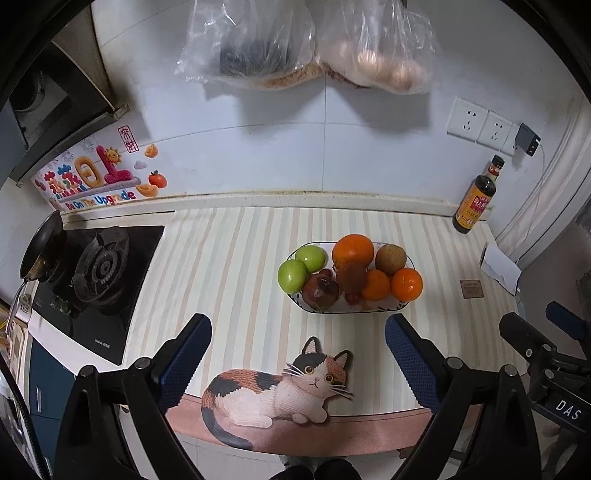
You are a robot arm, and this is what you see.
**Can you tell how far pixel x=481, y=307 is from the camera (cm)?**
40.1 cm

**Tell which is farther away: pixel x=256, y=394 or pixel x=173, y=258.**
pixel x=173, y=258

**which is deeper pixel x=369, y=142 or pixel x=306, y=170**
pixel x=306, y=170

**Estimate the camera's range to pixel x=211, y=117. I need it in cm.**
38.2 cm

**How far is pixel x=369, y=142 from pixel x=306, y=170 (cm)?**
15.8 cm

